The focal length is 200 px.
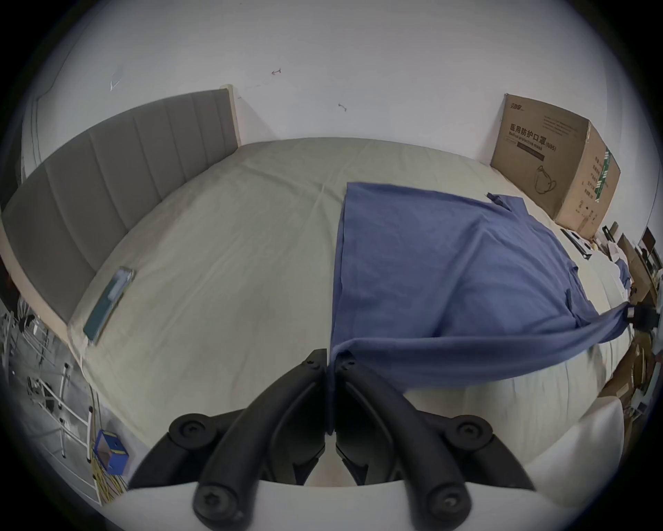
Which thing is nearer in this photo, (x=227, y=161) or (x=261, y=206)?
(x=261, y=206)

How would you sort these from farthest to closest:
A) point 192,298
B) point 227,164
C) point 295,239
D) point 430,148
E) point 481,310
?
1. point 430,148
2. point 227,164
3. point 295,239
4. point 192,298
5. point 481,310

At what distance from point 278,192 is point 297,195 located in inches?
2.12

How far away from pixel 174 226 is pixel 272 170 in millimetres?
312

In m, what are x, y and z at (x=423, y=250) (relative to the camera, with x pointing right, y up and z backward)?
(0.135, 0.023, -0.268)

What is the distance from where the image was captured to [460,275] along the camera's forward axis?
0.231 m

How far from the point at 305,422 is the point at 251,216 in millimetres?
352

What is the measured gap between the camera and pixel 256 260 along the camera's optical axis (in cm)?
26.6

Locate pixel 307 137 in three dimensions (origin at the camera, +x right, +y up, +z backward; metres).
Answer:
(-0.132, 0.695, -0.908)

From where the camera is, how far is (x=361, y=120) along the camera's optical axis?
818 millimetres

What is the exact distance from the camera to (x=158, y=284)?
0.234 m

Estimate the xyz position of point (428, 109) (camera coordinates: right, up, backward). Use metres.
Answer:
(0.496, 0.806, -0.712)

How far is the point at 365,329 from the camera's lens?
19.2 centimetres

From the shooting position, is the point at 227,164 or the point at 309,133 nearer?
the point at 227,164

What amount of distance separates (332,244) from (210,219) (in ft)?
0.868

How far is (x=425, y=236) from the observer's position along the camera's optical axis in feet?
0.947

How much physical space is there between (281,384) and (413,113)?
115.7 cm

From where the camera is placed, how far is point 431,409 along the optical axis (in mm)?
133

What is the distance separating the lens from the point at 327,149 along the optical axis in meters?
0.674

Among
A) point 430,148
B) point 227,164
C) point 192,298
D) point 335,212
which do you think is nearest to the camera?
point 192,298

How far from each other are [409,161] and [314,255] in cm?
56.4

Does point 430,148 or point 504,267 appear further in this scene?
point 430,148

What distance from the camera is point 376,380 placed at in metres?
0.073
